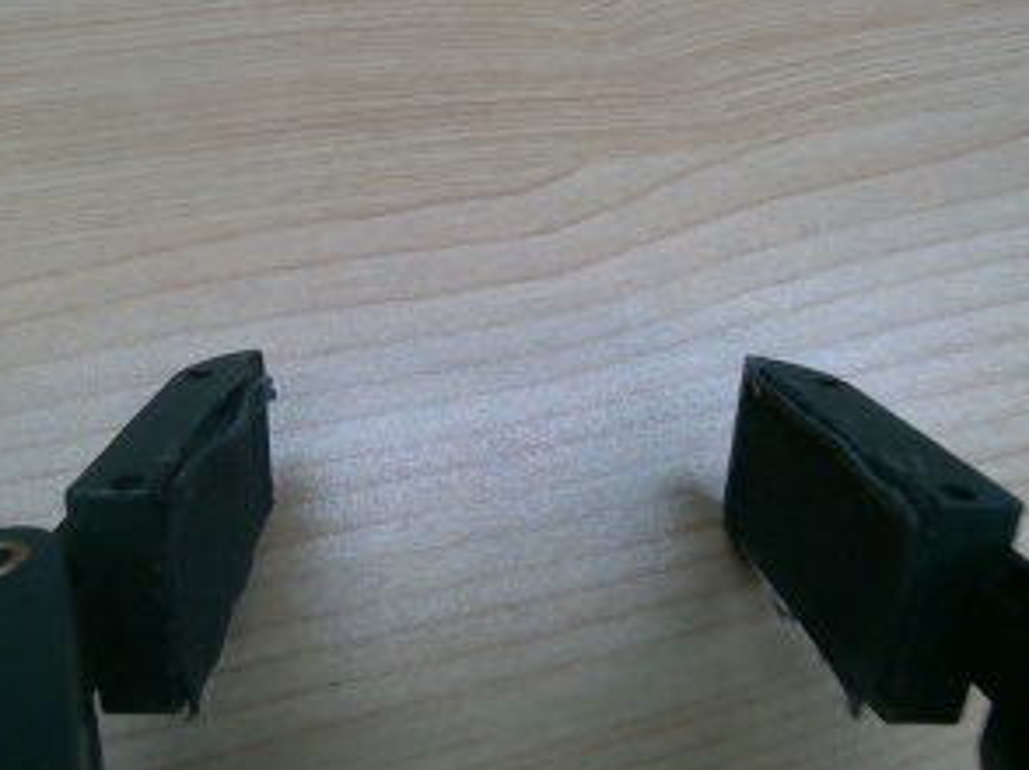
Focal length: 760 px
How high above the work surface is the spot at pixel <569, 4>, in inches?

0.0

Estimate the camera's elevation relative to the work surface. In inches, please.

4.3

